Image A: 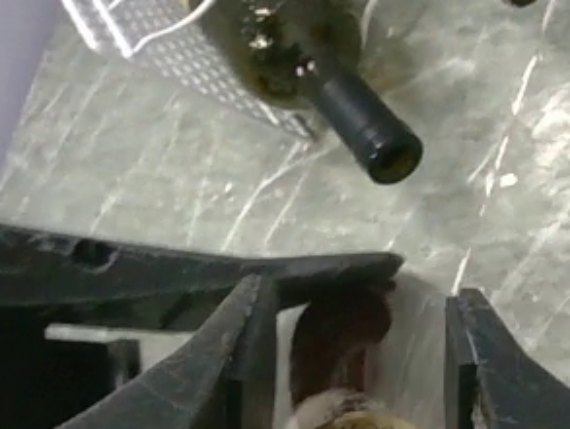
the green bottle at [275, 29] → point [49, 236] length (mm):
265
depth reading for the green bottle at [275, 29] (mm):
444
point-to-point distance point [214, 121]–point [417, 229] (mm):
198
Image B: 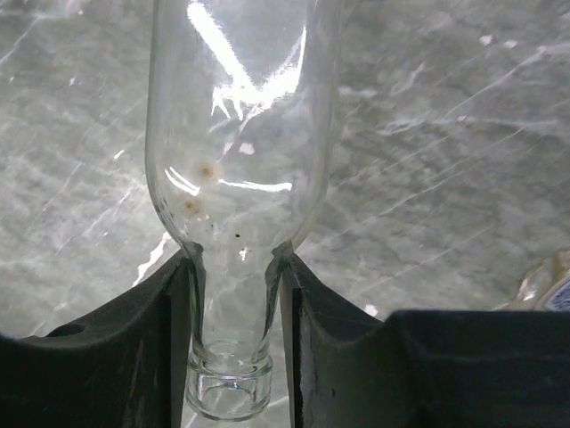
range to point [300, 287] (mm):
102
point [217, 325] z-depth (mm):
158
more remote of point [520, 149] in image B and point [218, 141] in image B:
point [520, 149] in image B
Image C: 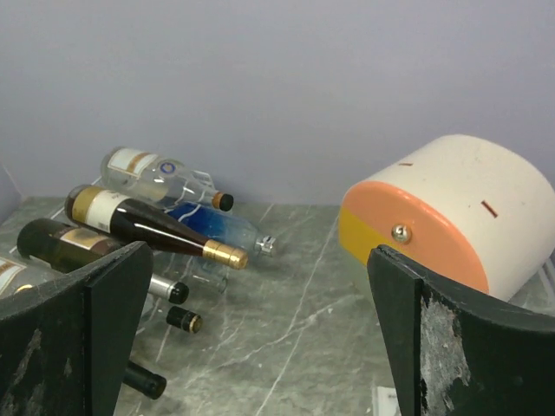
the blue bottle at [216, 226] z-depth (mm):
669
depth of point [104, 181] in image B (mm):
217
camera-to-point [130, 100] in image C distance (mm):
717
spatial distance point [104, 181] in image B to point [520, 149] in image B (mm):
219
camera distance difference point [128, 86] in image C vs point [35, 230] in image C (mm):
131
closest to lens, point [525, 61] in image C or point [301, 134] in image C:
point [525, 61] in image C
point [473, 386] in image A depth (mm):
95
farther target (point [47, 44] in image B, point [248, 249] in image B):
point [47, 44] in image B
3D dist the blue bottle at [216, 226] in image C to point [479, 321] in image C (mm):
615
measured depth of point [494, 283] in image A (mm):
388
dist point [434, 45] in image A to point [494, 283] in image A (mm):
141
